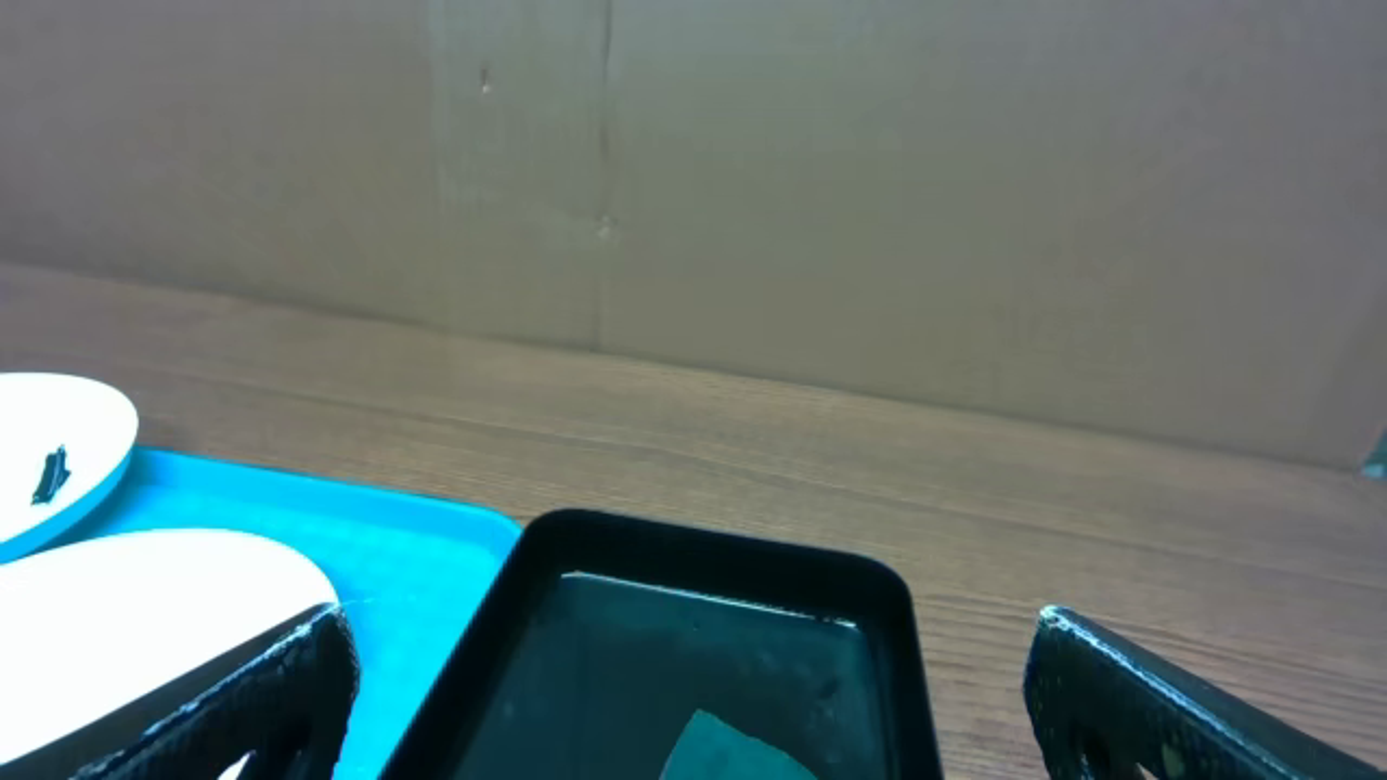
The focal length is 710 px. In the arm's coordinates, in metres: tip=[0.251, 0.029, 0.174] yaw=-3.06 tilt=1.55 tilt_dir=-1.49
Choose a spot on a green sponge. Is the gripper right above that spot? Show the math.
Green sponge: pixel (729, 748)
Spot straight below the gripper: below the picture
Error right in the picture ≈ 0.031 m
Error up in the picture ≈ 0.105 m
Picture right, in the arm's axes = (cos(yaw), sin(yaw)) = (cos(-3.06), sin(-3.06)) = (-0.997, -0.082)
Picture up, in the arm's axes = (-sin(yaw), cos(yaw)) = (0.082, -0.997)
Move = error right × picture right + error up × picture up = 0.031 × (-0.997, -0.082) + 0.105 × (0.082, -0.997) = (-0.022, -0.107) m
Goal = tip + move = (0.251, 0.029) + (-0.022, -0.107) = (0.229, -0.078) m
Length of the move = √((-0.022)² + (-0.107)²) = 0.109 m
Lined up (within 0.02 m)? 0.109 ≥ 0.02, so no
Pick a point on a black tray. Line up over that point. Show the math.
Black tray: pixel (653, 620)
Spot straight below the gripper: below the picture
Error right in the picture ≈ 0.000 m
Error up in the picture ≈ 0.195 m
Picture right, in the arm's axes = (cos(yaw), sin(yaw)) = (cos(-3.06), sin(-3.06)) = (-0.997, -0.082)
Picture up, in the arm's axes = (-sin(yaw), cos(yaw)) = (0.082, -0.997)
Move = error right × picture right + error up × picture up = 0.000 × (-0.997, -0.082) + 0.195 × (0.082, -0.997) = (0.016, -0.194) m
Goal = tip + move = (0.251, 0.029) + (0.016, -0.194) = (0.267, -0.165) m
Length of the move = √(0.016² + (-0.194)²) = 0.195 m
Lined up before the move (within 0.02 m)? 0.195 ≥ 0.02, so no
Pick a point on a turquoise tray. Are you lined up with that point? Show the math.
Turquoise tray: pixel (412, 551)
Spot straight below the gripper: below the picture
Error right in the picture ≈ -0.133 m
Error up in the picture ≈ 0.232 m
Picture right, in the arm's axes = (cos(yaw), sin(yaw)) = (cos(-3.06), sin(-3.06)) = (-0.997, -0.082)
Picture up, in the arm's axes = (-sin(yaw), cos(yaw)) = (0.082, -0.997)
Move = error right × picture right + error up × picture up = -0.133 × (-0.997, -0.082) + 0.232 × (0.082, -0.997) = (0.152, -0.220) m
Goal = tip + move = (0.251, 0.029) + (0.152, -0.220) = (0.403, -0.191) m
Length of the move = √(0.152² + (-0.220)²) = 0.267 m
Lined up (within 0.02 m)? 0.267 ≥ 0.02, so no
